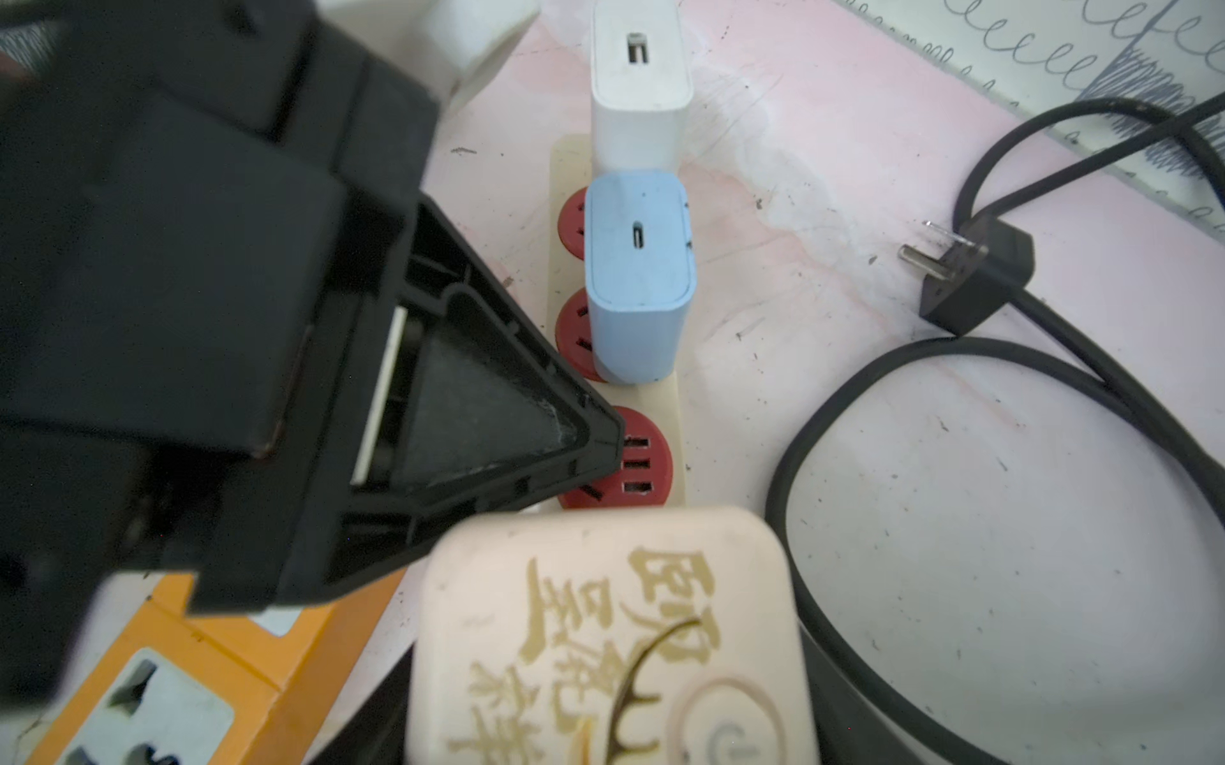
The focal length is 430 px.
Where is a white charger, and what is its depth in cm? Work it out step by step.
Position in the image: (640, 62)
Edge pixels: (592, 88), (692, 86)
Size in pixels = sqrt((692 - 592)^2 + (88 - 86)^2) = 100 px
Actual size ≈ 3.0 cm
Depth = focal length * actual size / size in pixels = 430 * 3.0 / 100 = 12.9 cm
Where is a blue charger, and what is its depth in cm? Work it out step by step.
Position in the image: (635, 213)
Edge pixels: (585, 279), (696, 274)
Size in pixels = sqrt((696 - 585)^2 + (279 - 274)^2) = 111 px
Actual size ≈ 3.1 cm
Depth = focal length * actual size / size in pixels = 430 * 3.1 / 111 = 12.0 cm
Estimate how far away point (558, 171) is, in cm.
22.3
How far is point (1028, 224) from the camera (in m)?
0.213
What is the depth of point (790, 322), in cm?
19.0
